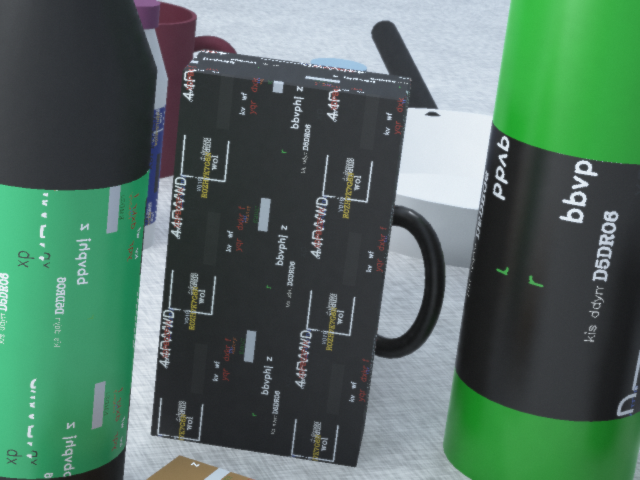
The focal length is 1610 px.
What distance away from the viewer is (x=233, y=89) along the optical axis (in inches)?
26.12

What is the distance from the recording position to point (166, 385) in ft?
2.324

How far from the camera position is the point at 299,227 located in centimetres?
67.9

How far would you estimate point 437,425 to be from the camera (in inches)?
30.02

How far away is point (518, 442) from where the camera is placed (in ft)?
2.277

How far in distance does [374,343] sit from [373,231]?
2.43 inches

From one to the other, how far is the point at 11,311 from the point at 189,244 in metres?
0.137

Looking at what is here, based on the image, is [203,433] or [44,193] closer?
[44,193]

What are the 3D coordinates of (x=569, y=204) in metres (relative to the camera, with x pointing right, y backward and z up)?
(0.102, -0.658, 0.014)

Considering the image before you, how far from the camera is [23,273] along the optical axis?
557 millimetres

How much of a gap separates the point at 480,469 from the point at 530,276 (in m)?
0.094

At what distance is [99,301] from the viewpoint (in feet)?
1.878

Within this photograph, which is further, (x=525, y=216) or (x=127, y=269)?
(x=525, y=216)

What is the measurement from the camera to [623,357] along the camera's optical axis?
0.683 meters

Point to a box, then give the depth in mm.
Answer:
(277,254), 684 mm

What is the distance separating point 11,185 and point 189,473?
133 mm

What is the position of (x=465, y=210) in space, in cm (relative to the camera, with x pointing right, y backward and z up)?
(8.6, -94.8, 1.7)

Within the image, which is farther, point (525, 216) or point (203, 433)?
point (203, 433)
